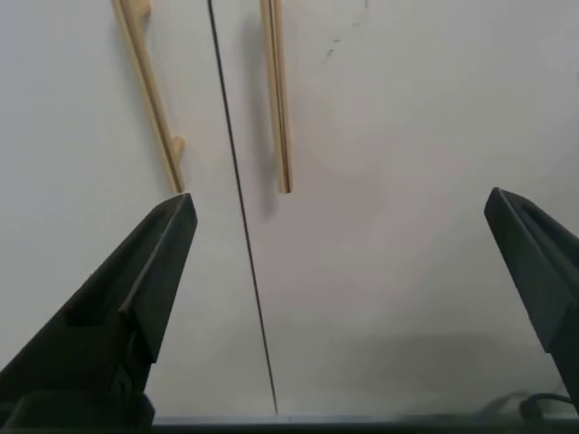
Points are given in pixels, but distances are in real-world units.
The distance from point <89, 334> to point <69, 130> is 217 millimeters.
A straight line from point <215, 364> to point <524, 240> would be 413 millimeters long.
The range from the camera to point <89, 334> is 76 millimeters.
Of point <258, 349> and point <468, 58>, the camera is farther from point <258, 349>.
